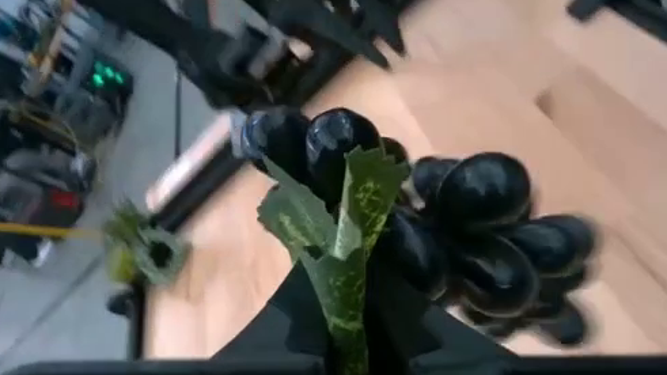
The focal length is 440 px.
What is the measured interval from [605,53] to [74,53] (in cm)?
503.4

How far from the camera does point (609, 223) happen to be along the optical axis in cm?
32.0

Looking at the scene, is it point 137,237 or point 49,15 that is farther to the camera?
point 49,15

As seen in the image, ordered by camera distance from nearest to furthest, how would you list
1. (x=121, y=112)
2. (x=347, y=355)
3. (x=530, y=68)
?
(x=347, y=355)
(x=530, y=68)
(x=121, y=112)

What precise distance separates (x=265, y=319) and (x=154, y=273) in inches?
26.96

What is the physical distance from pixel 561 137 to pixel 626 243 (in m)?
0.101

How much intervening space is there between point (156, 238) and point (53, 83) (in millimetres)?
4412

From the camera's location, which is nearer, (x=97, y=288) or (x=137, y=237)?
(x=137, y=237)

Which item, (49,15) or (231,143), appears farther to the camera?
(49,15)

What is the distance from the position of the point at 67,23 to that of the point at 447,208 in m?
5.287

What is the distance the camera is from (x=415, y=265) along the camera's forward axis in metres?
0.114

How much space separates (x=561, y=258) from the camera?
12.7 centimetres

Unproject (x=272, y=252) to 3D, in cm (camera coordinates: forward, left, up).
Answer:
(56.2, 8.0, -8.3)

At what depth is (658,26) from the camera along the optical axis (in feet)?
1.171

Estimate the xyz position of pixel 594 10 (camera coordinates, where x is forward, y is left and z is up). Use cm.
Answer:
(39.9, -22.8, 15.5)

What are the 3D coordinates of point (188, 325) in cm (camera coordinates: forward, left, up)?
(62.3, 21.2, -20.0)

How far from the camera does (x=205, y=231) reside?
2.288ft

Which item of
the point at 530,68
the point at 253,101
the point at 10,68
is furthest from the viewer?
the point at 10,68

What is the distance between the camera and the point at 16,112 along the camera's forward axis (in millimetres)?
3892

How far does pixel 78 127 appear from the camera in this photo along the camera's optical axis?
4.247m

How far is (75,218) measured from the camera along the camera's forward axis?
4.128 meters

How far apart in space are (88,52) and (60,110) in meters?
0.709

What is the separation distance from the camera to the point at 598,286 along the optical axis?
0.308 meters
